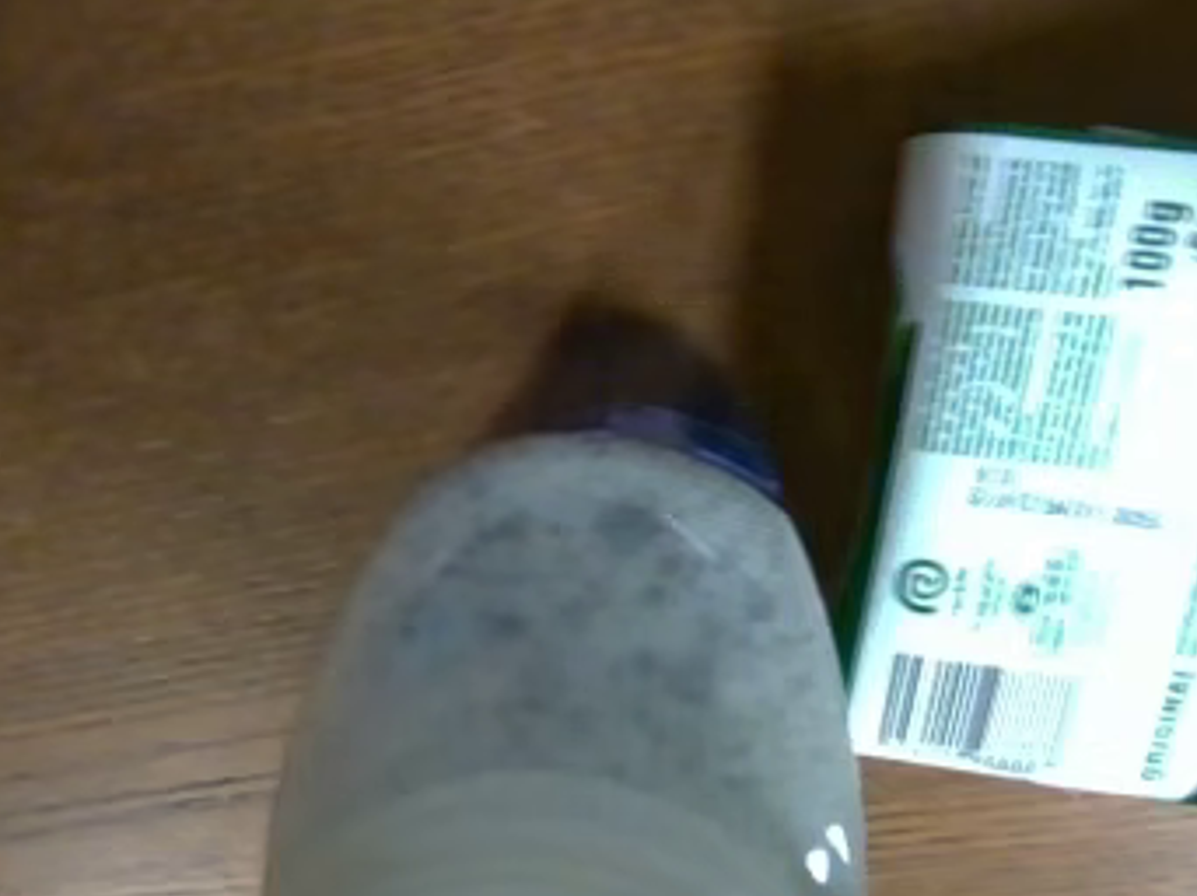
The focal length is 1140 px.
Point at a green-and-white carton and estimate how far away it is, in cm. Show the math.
Pixel: (1132, 267)
Opposite edges: (1083, 790), (1155, 136)
Size in pixels = sqrt((1155 - 1083)^2 + (790 - 136)^2) = 658 px
Physical size ≈ 8.5 cm
Depth = focal length * physical size / size in pixels = 1140 * 8.5 / 658 = 14.7 cm
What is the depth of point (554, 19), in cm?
16.0
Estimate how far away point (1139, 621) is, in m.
0.15
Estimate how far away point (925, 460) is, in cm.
14.6
